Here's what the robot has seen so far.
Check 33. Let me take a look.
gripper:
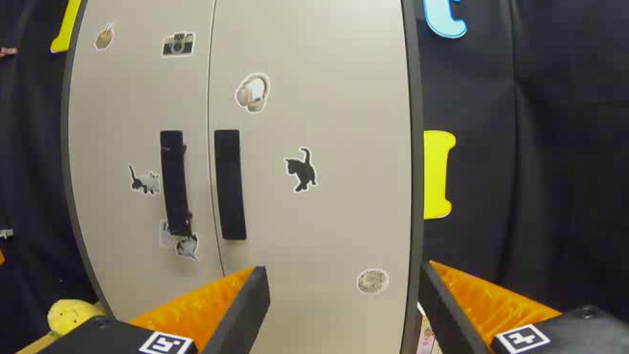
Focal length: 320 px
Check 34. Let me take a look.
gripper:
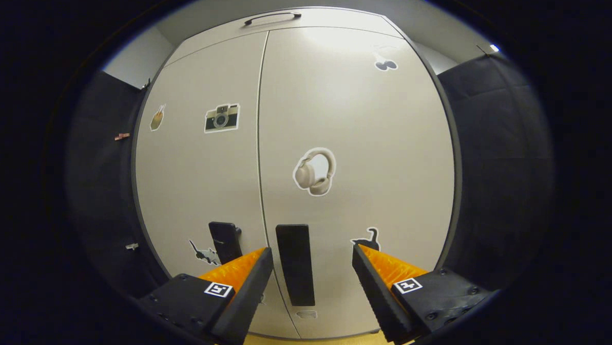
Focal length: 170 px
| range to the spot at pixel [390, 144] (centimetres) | 16 |
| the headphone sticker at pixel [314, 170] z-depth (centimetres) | 17 |
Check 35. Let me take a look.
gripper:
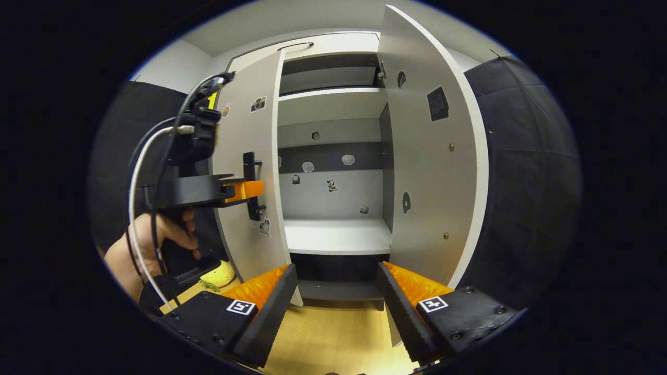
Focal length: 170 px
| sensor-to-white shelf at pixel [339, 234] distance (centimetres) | 55 |
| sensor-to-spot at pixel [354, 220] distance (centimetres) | 67 |
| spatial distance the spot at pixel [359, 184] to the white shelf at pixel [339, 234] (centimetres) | 26 |
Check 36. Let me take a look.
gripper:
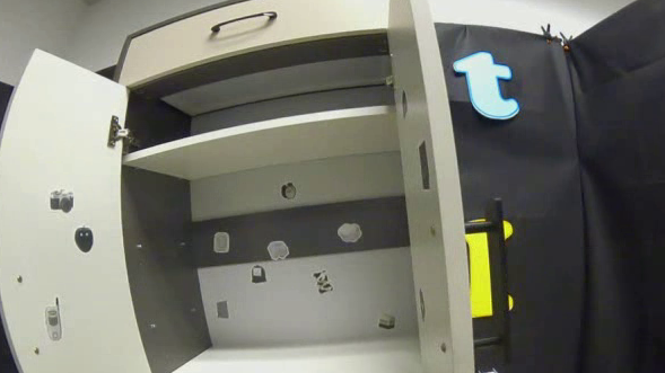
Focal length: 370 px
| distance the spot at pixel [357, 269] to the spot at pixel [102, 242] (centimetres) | 54 |
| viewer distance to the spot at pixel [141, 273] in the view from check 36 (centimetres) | 63 |
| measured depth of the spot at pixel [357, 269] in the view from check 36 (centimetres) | 79 |
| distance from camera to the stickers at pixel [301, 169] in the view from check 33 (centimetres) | 36 |
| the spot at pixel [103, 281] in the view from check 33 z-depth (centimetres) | 43 |
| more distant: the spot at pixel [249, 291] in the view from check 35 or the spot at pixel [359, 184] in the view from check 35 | spot at pixel [359, 184] in the view from check 35 |
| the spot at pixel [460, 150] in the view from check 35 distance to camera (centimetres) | 13 |
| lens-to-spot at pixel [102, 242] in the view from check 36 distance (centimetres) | 52 |
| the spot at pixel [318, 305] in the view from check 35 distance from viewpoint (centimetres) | 51 |
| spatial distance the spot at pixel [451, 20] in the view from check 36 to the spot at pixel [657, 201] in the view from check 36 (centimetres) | 99 |
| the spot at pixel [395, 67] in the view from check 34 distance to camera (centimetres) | 16 |
